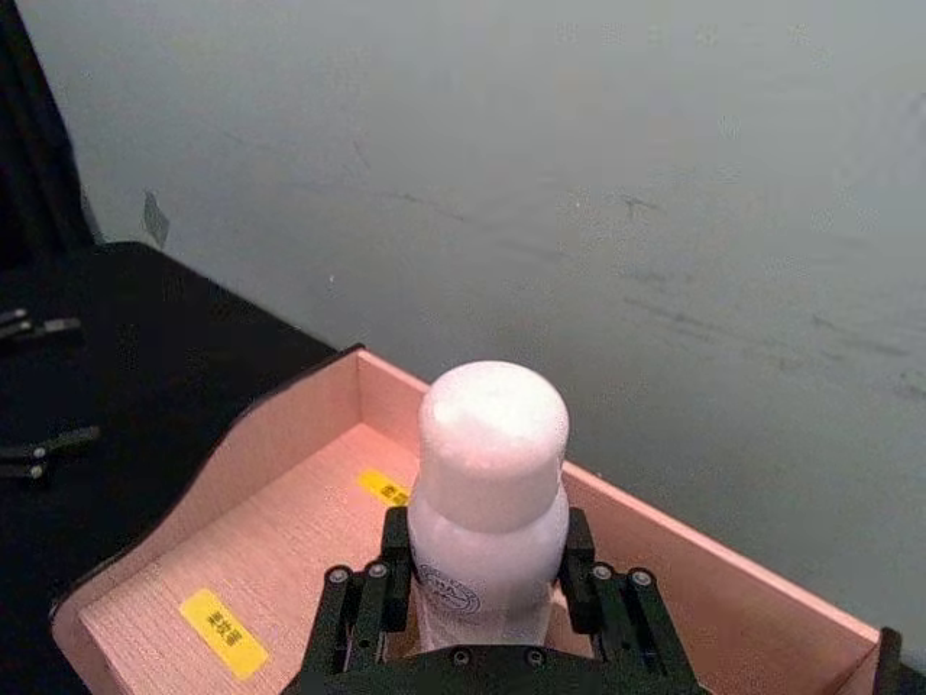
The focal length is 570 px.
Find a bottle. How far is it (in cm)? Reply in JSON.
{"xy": [486, 507], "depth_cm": 12.4}
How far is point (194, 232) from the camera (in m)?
0.666
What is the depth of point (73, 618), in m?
0.250
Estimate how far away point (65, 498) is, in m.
0.406
